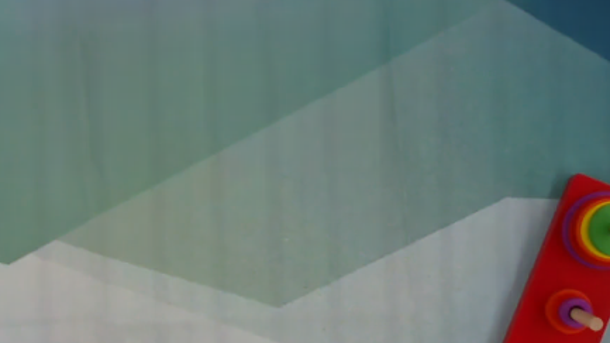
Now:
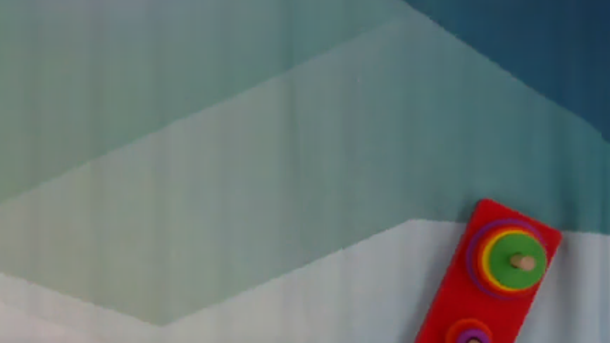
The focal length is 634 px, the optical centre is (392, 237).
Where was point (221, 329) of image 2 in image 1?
[332, 308]
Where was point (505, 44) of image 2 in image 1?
[589, 26]
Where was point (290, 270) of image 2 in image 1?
[394, 250]
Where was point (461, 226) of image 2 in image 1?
[554, 202]
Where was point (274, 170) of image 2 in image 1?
[375, 156]
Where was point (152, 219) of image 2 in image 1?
[265, 207]
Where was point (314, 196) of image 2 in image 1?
[414, 180]
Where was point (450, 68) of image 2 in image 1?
[537, 52]
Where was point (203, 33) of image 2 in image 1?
[306, 33]
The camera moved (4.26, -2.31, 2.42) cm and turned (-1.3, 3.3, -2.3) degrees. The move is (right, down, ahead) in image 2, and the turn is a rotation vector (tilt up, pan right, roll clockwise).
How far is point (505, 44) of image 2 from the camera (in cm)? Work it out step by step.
Same point in image 1: (589, 26)
Lens distortion: small
Corrected for the turn = (589, 26) rotated by (1.3, -3.3, 2.3) degrees = (559, 21)
Shift in x = 559 - 505 = 54 px
Pixels from centre = 559 - 392 = 167 px
Depth = (focal length × move right - pixels from centre × move ahead) / shift = (634 × 4.26 - 167 × 2.42) / 54 = (2700.84 - 404.14) / 54 = 2296.7 / 54 = 42.5 cm
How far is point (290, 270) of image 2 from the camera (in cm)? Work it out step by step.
Same point in image 1: (394, 250)
Lens distortion: small
Corrected for the turn = (394, 250) rotated by (1.3, -3.3, 2.3) degrees = (357, 235)
Shift in x = 357 - 290 = 67 px
Pixels from centre = 357 - 392 = -35 px
Depth = (focal length × move right - pixels from centre × move ahead) / shift = (634 × 4.26 - (-35) × 2.42) / 67 = (2700.84 - (-84.7)) / 67 = 2785.54 / 67 = 41.6 cm
